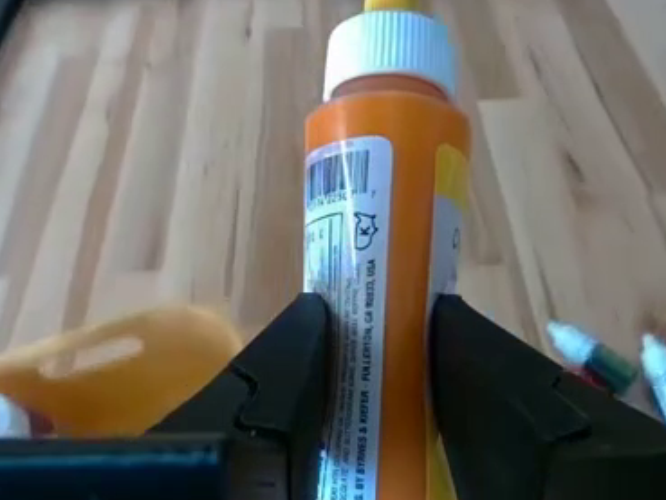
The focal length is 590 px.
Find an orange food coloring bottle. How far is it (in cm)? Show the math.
Location: (387, 221)
Endpoints: (304, 240), (459, 240)
Size in pixels = 459 − 304 = 155 px
Physical size ≈ 2.9 cm
Distance = focal length × physical size ÷ size in pixels = 590 × 2.9 ÷ 155 = 11.0 cm
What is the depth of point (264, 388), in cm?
6.8
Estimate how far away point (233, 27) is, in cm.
52.9
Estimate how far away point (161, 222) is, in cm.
39.9
